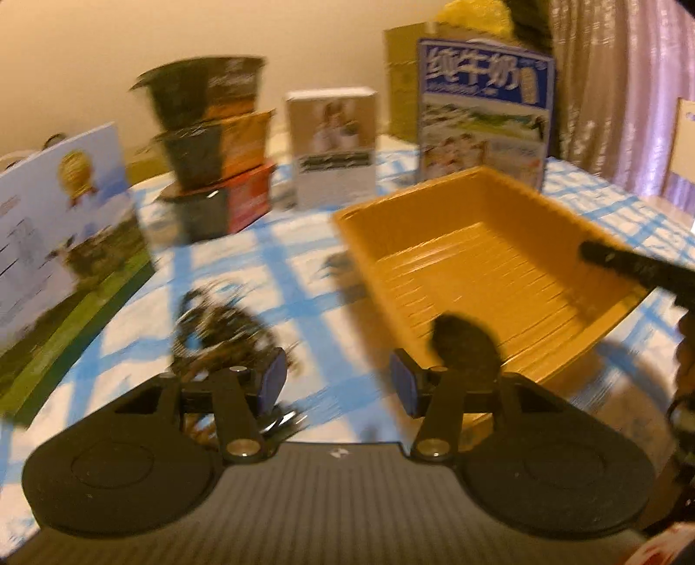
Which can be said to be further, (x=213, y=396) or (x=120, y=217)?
(x=120, y=217)

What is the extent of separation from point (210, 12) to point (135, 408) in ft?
4.107

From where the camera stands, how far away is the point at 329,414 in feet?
0.673

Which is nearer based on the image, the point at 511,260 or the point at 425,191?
the point at 511,260

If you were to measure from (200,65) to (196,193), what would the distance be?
0.163 metres

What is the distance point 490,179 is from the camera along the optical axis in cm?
34.1

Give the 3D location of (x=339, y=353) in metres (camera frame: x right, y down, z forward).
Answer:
(0.001, 0.062, 0.253)

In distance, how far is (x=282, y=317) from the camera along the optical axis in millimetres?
292

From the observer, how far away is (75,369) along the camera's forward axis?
231 mm

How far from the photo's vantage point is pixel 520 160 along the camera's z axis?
433 millimetres

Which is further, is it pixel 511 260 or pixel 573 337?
pixel 511 260

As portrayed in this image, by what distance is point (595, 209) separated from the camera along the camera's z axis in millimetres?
506

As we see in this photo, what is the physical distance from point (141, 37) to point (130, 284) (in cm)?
101.4

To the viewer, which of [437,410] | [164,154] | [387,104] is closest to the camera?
[437,410]

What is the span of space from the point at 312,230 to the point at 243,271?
0.388ft

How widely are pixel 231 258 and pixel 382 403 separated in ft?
0.857

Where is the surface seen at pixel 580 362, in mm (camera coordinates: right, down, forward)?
(207, 74, 213)

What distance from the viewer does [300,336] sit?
0.272 m

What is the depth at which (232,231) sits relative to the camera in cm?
44.1

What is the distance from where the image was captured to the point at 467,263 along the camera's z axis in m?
0.324

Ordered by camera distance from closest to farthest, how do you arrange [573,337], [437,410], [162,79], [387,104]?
[437,410] < [573,337] < [162,79] < [387,104]

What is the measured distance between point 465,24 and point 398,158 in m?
0.823

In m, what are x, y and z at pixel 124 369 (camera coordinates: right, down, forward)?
(-0.191, 0.084, 0.236)
